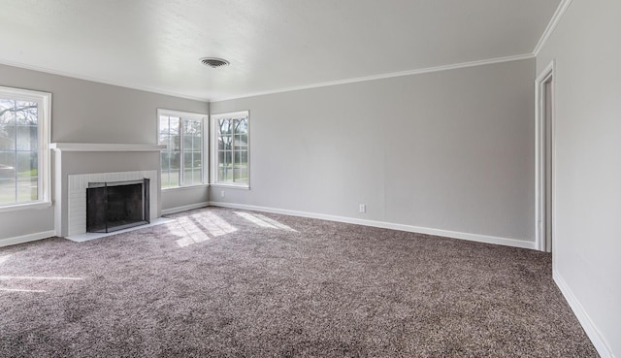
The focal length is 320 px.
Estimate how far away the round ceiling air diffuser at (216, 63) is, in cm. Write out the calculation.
Opposite edges: (201, 61), (229, 63)
Physical span ≈ 36.7 cm
Span in pixels = √((229 - 201)² + (63 - 61)²) = 28 px
Depth = focal length × physical span / span in pixels = 320 × 36.7 / 28 = 419.4 cm
